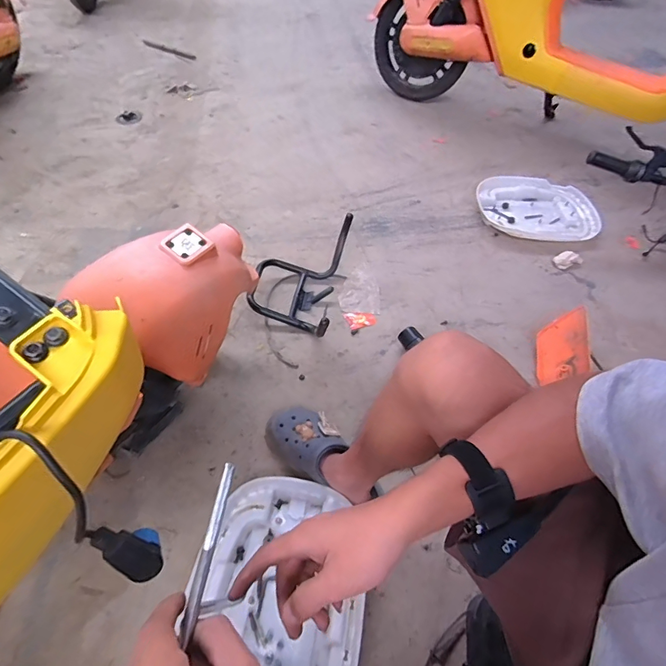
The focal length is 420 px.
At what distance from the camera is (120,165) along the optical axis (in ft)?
4.32

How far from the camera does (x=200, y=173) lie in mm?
1343

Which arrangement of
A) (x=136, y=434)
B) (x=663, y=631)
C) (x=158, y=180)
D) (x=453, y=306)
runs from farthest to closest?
(x=158, y=180) > (x=453, y=306) > (x=136, y=434) > (x=663, y=631)

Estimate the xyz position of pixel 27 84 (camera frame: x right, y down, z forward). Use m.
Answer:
(-1.157, -0.942, 1.590)

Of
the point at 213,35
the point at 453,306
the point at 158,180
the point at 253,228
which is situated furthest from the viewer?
the point at 213,35

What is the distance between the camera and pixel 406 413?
1.644 feet

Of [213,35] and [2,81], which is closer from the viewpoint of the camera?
[2,81]

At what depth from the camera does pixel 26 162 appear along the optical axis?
1298 mm

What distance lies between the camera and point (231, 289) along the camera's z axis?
2.231 feet

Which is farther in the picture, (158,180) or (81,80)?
(81,80)

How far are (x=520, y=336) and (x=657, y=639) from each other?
0.81 meters

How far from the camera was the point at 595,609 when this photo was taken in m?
0.36

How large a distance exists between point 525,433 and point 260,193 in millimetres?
1131

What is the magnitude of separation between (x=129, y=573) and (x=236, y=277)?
444mm

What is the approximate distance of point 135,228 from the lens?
46.08 inches

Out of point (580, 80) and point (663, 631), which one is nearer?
point (663, 631)

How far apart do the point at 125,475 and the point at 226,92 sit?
4.851 ft

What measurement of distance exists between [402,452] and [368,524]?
0.749ft

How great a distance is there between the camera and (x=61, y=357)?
0.30 metres

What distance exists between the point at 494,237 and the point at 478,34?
2.542ft

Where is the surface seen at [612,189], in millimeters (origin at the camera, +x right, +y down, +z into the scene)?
(957, -493, 1438)

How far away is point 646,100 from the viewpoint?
133.3 centimetres

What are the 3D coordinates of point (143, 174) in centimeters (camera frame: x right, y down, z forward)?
(-59.6, -49.8, 131.6)
